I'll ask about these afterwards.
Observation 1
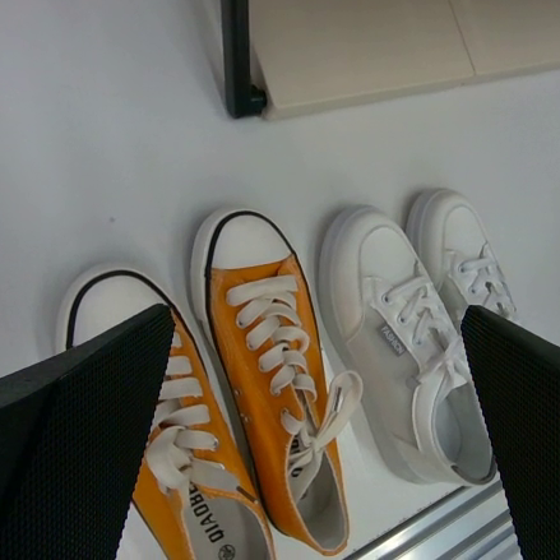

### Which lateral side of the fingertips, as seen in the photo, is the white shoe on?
Right.

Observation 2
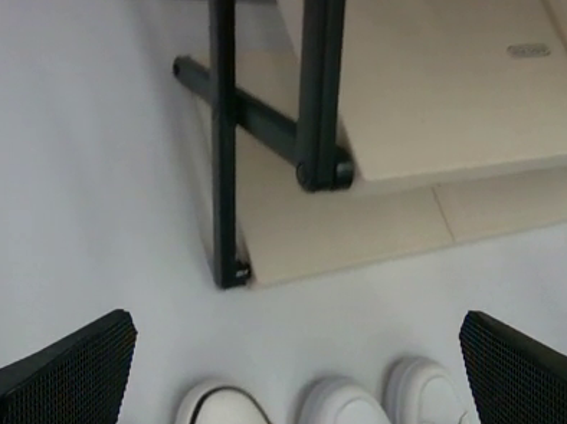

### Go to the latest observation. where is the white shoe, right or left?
Right.

